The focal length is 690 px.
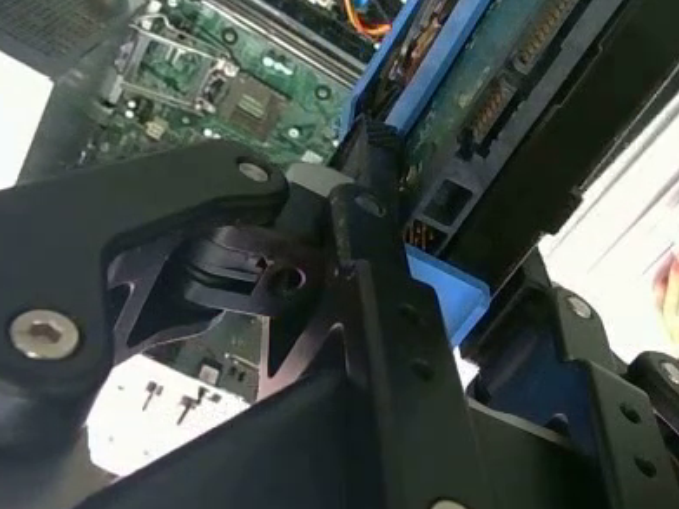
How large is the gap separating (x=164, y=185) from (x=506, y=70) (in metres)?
0.057

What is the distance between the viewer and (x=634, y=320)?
609 mm

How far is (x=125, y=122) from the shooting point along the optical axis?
20.59 inches

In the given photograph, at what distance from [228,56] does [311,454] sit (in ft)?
1.460

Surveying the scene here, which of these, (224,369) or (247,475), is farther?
(224,369)

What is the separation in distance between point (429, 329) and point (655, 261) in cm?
54.7

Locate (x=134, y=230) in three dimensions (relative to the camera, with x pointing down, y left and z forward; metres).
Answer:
(-0.003, 0.025, 0.087)

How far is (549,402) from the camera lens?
10.5 cm

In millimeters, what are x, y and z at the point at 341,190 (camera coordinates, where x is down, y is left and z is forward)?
(-11, 0, 116)

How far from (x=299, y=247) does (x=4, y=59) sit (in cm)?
30.8

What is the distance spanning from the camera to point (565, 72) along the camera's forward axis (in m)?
0.105

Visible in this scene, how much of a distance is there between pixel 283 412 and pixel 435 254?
0.180 feet

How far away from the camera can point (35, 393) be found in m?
0.064

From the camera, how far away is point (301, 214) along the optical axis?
117 mm

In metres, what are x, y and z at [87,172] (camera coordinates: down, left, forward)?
(-0.011, 0.033, 0.092)

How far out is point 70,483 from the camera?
6.8cm

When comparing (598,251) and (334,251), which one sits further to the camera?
(598,251)

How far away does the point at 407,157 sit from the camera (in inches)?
5.50

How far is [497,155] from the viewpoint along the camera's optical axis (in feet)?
0.376

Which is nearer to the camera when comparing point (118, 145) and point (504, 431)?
point (504, 431)

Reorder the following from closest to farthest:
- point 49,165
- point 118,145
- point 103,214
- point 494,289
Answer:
point 103,214, point 494,289, point 49,165, point 118,145

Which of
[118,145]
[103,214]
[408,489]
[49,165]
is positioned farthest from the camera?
[118,145]

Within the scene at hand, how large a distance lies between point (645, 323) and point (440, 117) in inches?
21.66
